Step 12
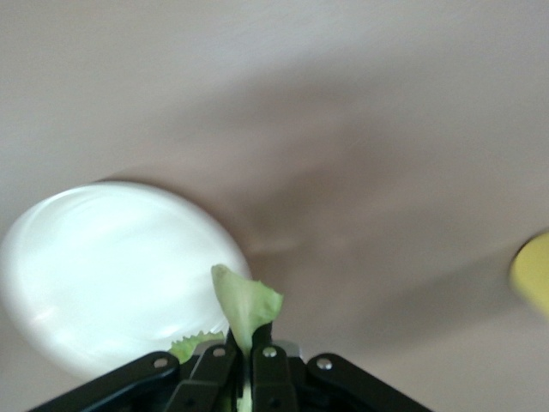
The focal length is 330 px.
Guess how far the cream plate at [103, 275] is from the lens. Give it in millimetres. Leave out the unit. 287
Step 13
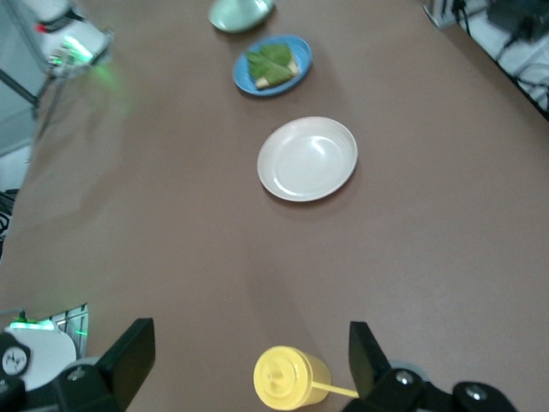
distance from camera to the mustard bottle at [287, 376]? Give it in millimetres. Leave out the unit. 340
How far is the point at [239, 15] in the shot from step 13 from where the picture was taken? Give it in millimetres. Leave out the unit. 981
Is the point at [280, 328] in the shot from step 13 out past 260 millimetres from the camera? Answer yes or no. Yes
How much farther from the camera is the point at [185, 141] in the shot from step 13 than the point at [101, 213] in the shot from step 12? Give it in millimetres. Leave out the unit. 549
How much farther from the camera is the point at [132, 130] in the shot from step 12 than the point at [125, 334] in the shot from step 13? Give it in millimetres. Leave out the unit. 113
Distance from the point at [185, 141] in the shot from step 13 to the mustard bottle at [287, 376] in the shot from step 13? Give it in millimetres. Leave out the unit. 624
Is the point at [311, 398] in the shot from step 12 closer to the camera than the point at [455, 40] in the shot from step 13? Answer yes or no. Yes
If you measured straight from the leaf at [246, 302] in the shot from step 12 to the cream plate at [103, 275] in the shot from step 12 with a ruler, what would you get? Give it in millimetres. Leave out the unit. 204
